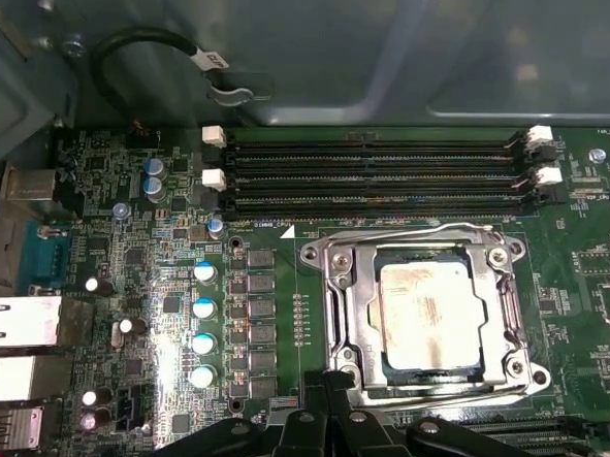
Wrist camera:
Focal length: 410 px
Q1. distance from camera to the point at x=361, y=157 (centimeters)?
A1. Maybe 19.2 centimeters.

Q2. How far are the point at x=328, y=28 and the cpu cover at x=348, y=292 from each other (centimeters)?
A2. About 10.1 centimeters apart.

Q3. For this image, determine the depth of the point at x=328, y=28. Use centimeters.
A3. Looks like 14.5 centimeters.

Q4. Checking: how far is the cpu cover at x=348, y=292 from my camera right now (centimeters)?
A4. It's about 17.1 centimeters away.

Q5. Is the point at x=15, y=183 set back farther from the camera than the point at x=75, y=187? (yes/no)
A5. No

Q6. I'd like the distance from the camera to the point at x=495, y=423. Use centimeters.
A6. Somewhere near 16.5 centimeters.

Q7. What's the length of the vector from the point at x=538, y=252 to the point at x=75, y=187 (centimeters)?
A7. About 21.0 centimeters.

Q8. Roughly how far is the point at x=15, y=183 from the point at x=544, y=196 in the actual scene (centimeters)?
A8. About 21.5 centimeters.

